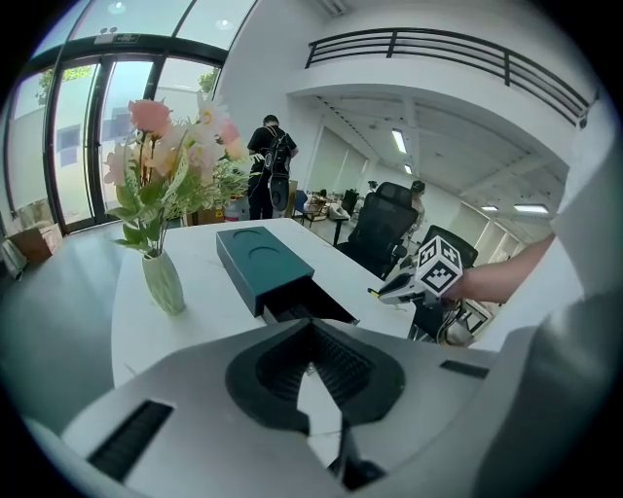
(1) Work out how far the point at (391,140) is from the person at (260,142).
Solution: 3.66 meters
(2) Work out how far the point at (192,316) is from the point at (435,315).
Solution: 1.40 meters
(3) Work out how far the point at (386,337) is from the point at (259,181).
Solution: 1.90 meters
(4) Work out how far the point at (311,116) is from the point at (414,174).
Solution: 3.85 meters
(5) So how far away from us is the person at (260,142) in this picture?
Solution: 1.41 meters
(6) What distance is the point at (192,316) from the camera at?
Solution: 0.22 meters
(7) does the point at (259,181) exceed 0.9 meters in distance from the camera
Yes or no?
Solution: Yes
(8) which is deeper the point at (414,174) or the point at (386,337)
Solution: The point at (414,174)
